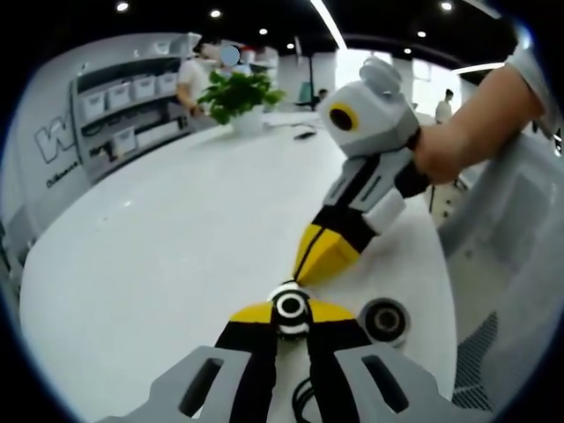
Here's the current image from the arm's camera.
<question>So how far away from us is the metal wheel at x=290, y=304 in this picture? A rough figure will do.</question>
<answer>I'd estimate 12cm.</answer>
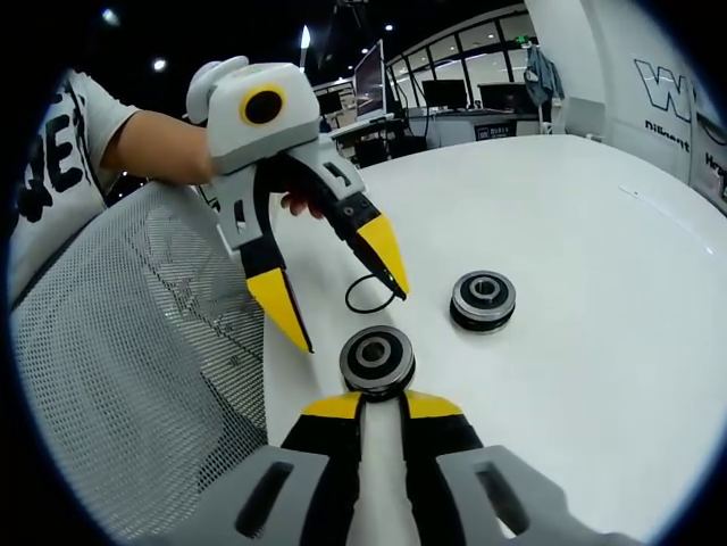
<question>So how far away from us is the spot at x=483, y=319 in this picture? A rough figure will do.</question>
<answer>I'd estimate 13cm.</answer>
